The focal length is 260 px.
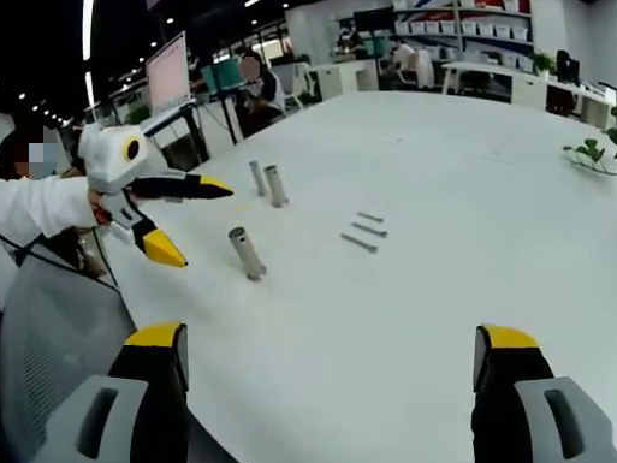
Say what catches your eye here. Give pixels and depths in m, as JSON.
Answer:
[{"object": "cotter pins", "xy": [371, 230], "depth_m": 0.312}]

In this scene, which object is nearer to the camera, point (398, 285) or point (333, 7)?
point (398, 285)

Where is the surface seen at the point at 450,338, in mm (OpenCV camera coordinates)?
(120, 94, 182)

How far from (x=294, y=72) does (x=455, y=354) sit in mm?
3024

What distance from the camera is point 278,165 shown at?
0.536m

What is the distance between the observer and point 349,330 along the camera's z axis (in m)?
0.216

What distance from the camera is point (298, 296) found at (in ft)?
0.850

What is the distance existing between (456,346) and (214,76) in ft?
6.654

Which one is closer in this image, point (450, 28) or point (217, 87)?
point (217, 87)

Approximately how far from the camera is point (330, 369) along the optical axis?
19.0 cm

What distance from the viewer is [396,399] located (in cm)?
15.6

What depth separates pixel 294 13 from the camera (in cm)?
431.4

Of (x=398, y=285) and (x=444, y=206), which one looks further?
(x=444, y=206)

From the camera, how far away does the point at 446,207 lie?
31.2 centimetres

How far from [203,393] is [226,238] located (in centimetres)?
22.7

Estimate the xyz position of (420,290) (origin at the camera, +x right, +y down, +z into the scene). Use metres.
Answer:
(0.108, 0.059, 0.229)

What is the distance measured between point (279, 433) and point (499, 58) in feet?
17.786

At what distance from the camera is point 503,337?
7.4 cm
